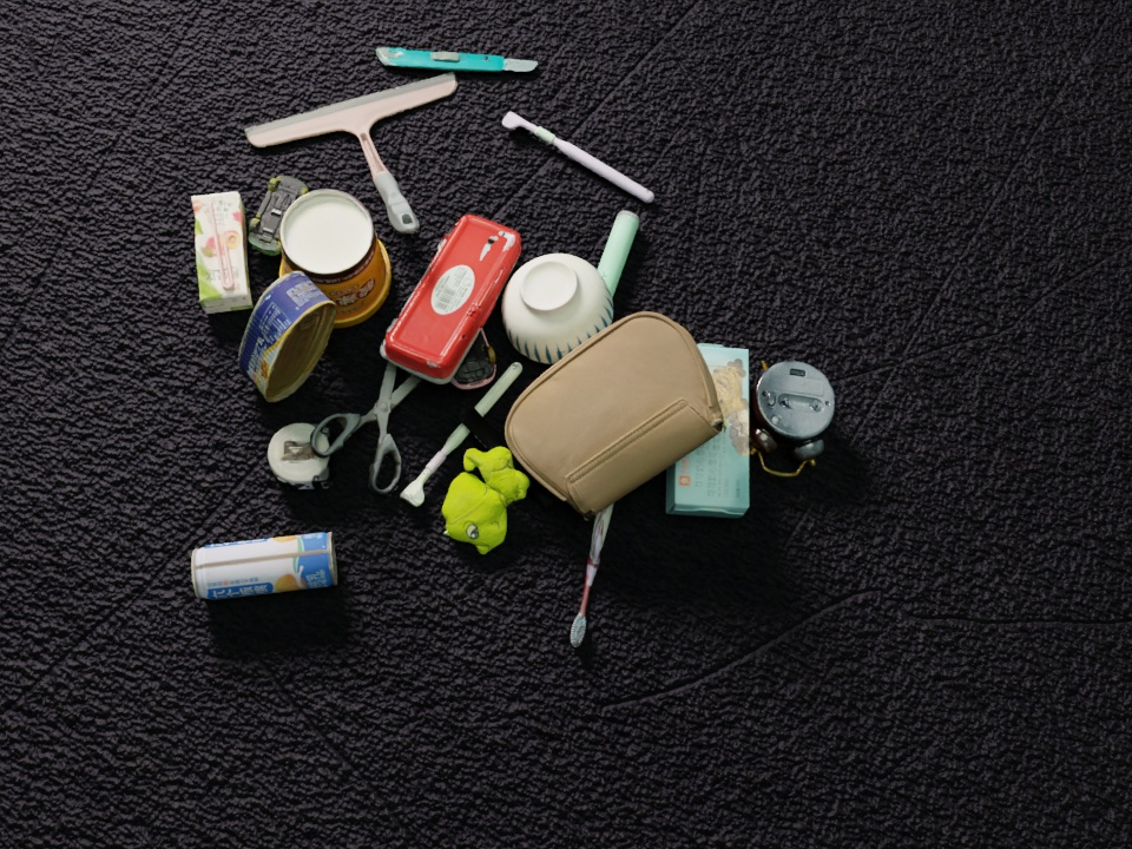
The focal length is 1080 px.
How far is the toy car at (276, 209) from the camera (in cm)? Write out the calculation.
Opposite edges: (292, 177), (258, 252)
Physical size ≈ 8.9 cm
Size in pixels = √((292 − 258)² + (252 − 177)²) = 82 px
Depth = focal length × physical size ÷ size in pixels = 1080 × 8.9 ÷ 82 = 117.2 cm
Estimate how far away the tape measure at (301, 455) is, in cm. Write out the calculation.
Opposite edges: (298, 422), (298, 488)
Physical size ≈ 6.6 cm
Size in pixels = 488 − 422 = 66 px
Depth = focal length × physical size ÷ size in pixels = 1080 × 6.6 ÷ 66 = 108.0 cm
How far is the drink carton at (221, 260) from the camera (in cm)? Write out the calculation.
Opposite edges: (215, 193), (226, 312)
Physical size ≈ 12.7 cm
Size in pixels = √((226 − 215)² + (312 − 193)²) = 120 px
Depth = focal length × physical size ÷ size in pixels = 1080 × 12.7 ÷ 120 = 114.3 cm
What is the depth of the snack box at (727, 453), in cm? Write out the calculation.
Opposite edges: (715, 343), (706, 517)
Physical size ≈ 17.7 cm
Size in pixels = √((715 − 706)² + (517 − 343)²) = 174 px
Depth = focal length × physical size ÷ size in pixels = 1080 × 17.7 ÷ 174 = 109.9 cm
